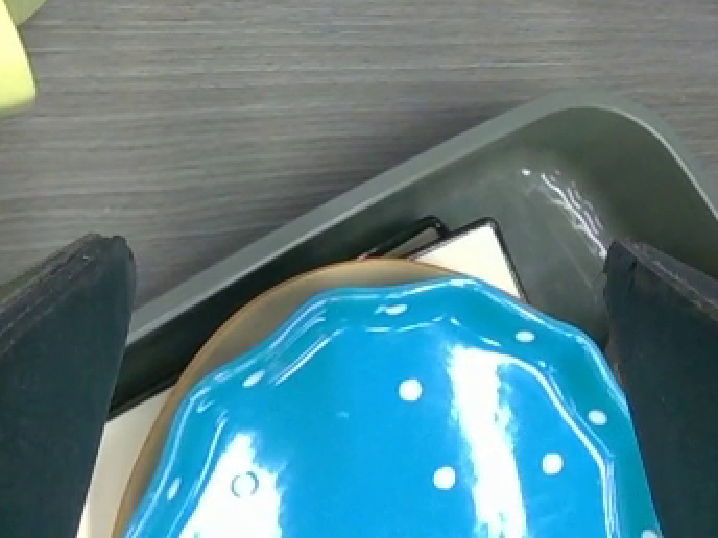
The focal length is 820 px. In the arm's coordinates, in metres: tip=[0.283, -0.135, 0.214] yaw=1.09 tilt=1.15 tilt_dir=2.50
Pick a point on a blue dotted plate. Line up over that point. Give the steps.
Blue dotted plate: at (410, 478)
Going straight down, the gripper lands at: (224, 308)
Error right in the image ≈ 0.064 m
Error up in the image ≈ -0.057 m
Image right, in the arm's axes = (cos(yaw), sin(yaw)) = (cos(1.09), sin(1.09)) = (0.462, 0.887)
Image up, in the arm's axes = (-sin(yaw), cos(yaw)) = (-0.887, 0.462)
Move = error right * image right + error up * image up = 0.064 * (0.462, 0.887) + (-0.057) * (-0.887, 0.462) = (0.080, 0.030) m
Target = tip + move = (0.283, -0.135) + (0.080, 0.030) = (0.363, -0.105) m
Distance to move = sqrt(0.080^2 + 0.030^2) = 0.085 m
Lined up before moving (within 0.02 m)? 0.085 >= 0.02, so no
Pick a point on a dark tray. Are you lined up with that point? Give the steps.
Dark tray: at (577, 169)
Going straight down, the gripper lands at: (224, 308)
Error right in the image ≈ 0.168 m
Error up in the image ≈ 0.071 m
Image right, in the arm's axes = (cos(yaw), sin(yaw)) = (cos(1.09), sin(1.09)) = (0.462, 0.887)
Image up, in the arm's axes = (-sin(yaw), cos(yaw)) = (-0.887, 0.462)
Move = error right * image right + error up * image up = 0.168 * (0.462, 0.887) + 0.071 * (-0.887, 0.462) = (0.015, 0.182) m
Target = tip + move = (0.283, -0.135) + (0.015, 0.182) = (0.298, 0.047) m
Distance to move = sqrt(0.015^2 + 0.182^2) = 0.183 m
Lined up (within 0.02 m)? 0.183 >= 0.02, so no
